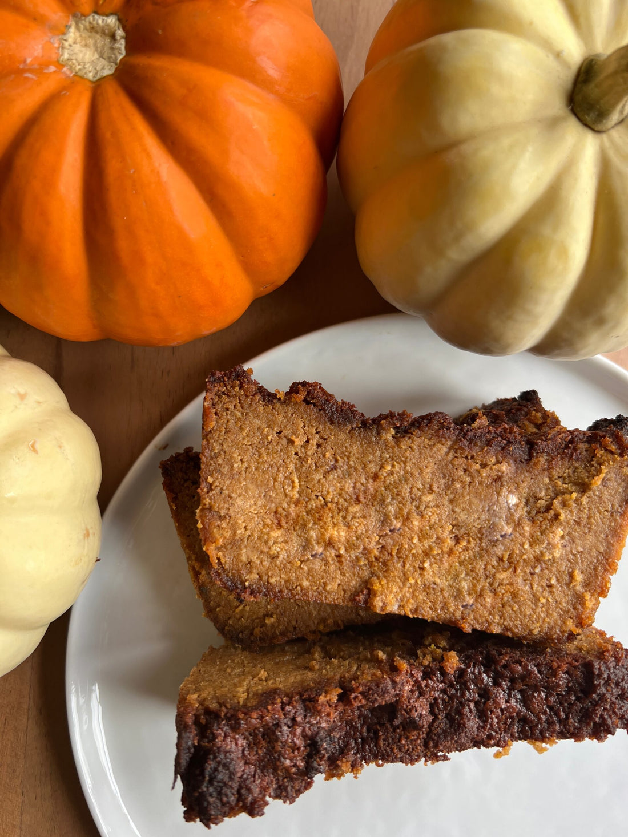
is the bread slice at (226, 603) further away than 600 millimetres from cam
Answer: no
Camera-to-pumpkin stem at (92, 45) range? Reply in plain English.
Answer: The pumpkin stem at (92, 45) has a depth from the camera of 219 millimetres.
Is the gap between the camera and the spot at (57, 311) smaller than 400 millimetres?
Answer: yes
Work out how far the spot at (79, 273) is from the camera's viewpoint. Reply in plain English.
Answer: In this image, the depth of the spot at (79, 273) is roughly 232 millimetres.
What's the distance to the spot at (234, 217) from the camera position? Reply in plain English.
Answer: In this image, the depth of the spot at (234, 217) is roughly 231 millimetres.
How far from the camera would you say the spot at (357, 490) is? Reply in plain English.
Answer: Seen from the camera, the spot at (357, 490) lies at a depth of 244 millimetres.
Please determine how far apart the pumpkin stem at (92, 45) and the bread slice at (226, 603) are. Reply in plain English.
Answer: A string stretched from the pumpkin stem at (92, 45) to the bread slice at (226, 603) would measure 141 millimetres.
